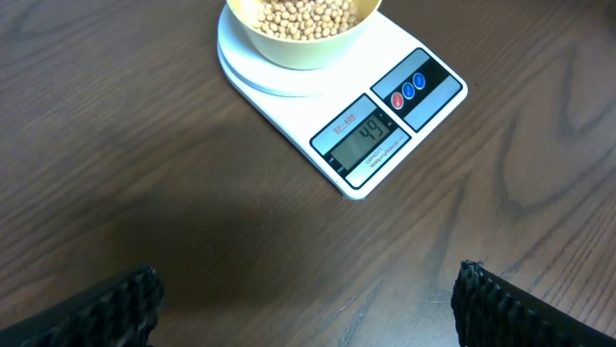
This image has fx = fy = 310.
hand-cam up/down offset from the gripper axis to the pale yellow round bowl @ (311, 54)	2.0 inches up
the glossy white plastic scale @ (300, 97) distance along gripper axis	7.5 inches
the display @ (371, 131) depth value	10.0 inches
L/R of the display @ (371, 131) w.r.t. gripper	right
